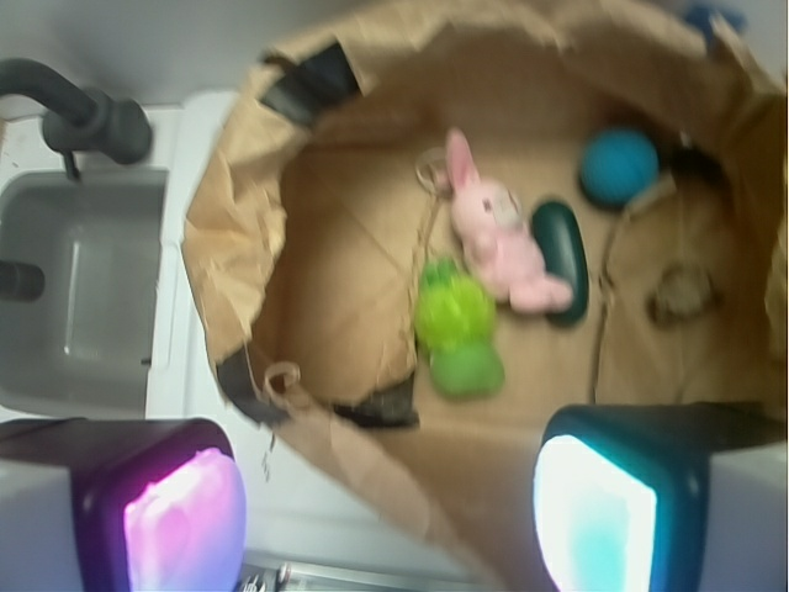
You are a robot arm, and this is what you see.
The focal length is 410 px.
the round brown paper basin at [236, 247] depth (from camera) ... 15 cm
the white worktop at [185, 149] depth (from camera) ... 27 cm
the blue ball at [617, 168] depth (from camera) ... 21 cm
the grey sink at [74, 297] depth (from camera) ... 35 cm
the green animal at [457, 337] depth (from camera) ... 20 cm
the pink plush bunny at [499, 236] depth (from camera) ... 20 cm
